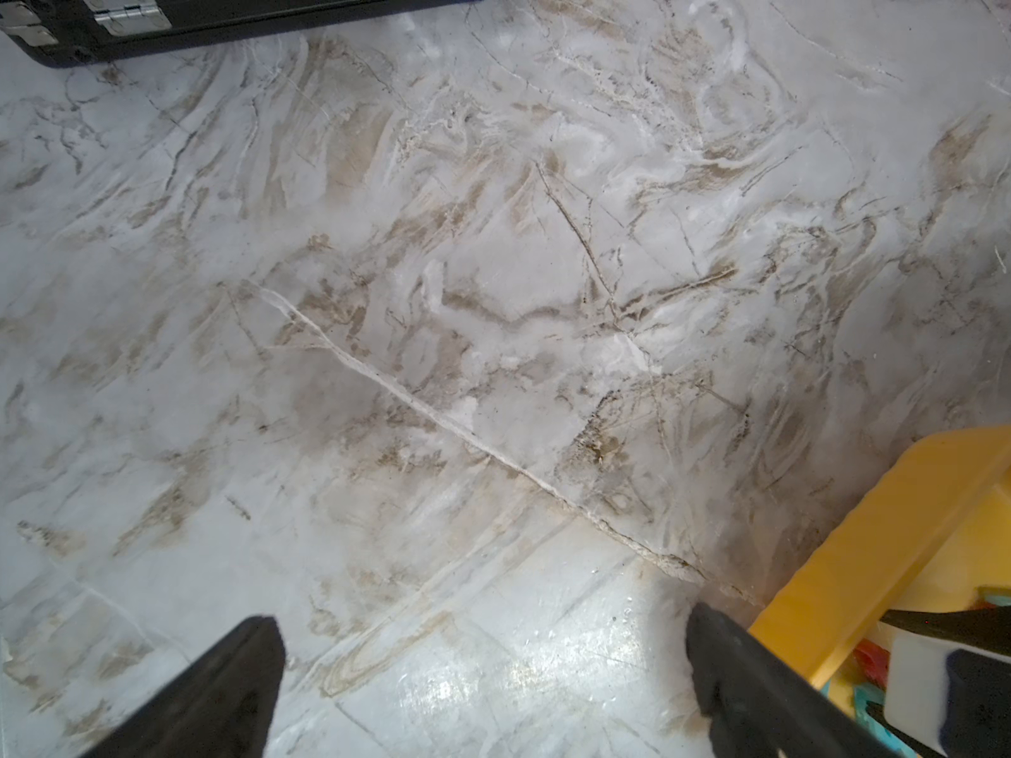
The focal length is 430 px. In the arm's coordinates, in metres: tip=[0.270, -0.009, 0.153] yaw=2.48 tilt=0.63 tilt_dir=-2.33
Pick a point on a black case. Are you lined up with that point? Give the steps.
Black case: pixel (60, 30)
Going straight down, the gripper lands at: (469, 532)
Error right in the image ≈ -0.213 m
Error up in the image ≈ 0.246 m
Image right, in the arm's axes = (cos(yaw), sin(yaw)) = (cos(2.48), sin(2.48)) = (-0.789, 0.614)
Image up, in the arm's axes = (-sin(yaw), cos(yaw)) = (-0.614, -0.789)
Move = error right × image right + error up × image up = -0.213 × (-0.789, 0.614) + 0.246 × (-0.614, -0.789) = (0.017, -0.325) m
Target = tip + move = (0.270, -0.009) + (0.017, -0.325) = (0.287, -0.334) m
Distance to move = √(0.017² + (-0.325)²) = 0.325 m
Lined up (within 0.02 m)? 0.325 ≥ 0.02, so no
